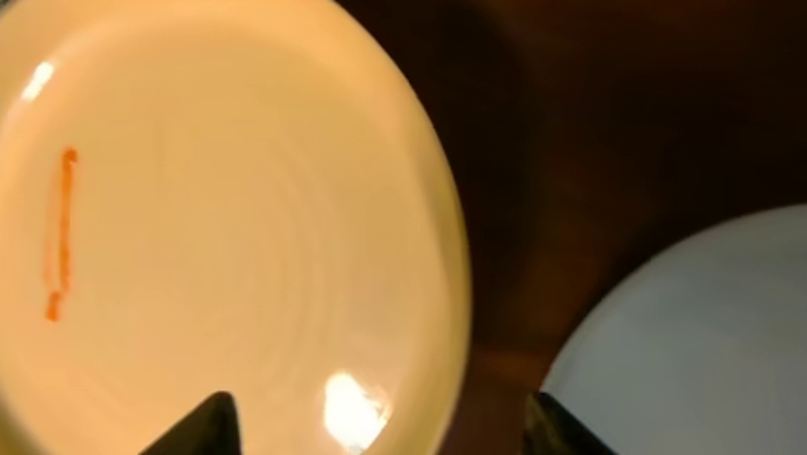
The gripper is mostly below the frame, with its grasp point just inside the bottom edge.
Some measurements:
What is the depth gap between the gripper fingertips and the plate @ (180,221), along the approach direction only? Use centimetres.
10.4 centimetres
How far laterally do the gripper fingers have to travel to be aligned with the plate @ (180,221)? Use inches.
left by 2.4 inches
